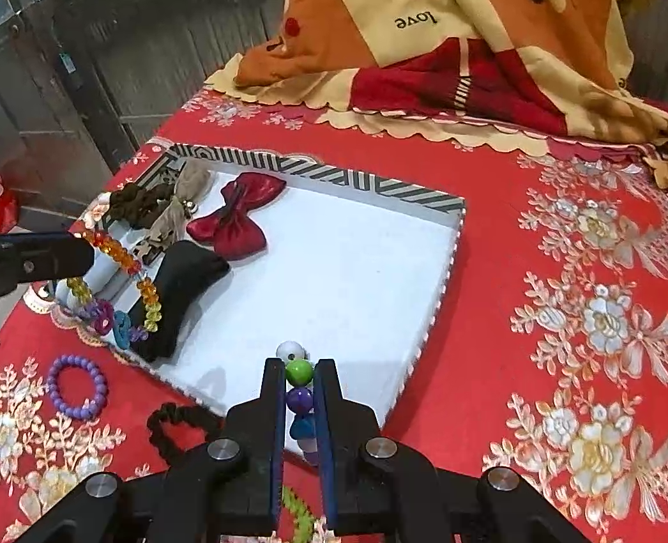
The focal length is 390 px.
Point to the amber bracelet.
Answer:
(144, 294)

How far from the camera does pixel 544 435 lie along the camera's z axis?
225 mm

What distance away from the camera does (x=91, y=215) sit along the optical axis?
1.311 ft

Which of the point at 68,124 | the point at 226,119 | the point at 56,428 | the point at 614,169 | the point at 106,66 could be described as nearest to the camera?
the point at 56,428

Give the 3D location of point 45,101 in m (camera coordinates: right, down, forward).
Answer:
(-0.932, -0.570, 0.948)

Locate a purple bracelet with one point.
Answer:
[76,387]

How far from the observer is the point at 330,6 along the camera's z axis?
0.467 meters

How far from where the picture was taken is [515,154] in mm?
394

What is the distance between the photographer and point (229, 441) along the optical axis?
0.078 meters

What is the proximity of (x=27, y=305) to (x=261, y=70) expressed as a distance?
1.493ft

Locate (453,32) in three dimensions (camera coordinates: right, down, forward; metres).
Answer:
(0.168, -0.316, 0.441)

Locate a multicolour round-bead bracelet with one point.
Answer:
(300, 372)

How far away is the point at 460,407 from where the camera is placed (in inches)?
9.73

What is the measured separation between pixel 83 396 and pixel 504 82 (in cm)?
58.6

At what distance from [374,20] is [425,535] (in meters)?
0.573

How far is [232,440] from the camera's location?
7.8cm

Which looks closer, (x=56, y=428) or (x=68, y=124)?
(x=56, y=428)

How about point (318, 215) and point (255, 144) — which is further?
point (255, 144)

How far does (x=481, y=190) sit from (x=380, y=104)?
177 millimetres

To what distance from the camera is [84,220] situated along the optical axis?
393 mm
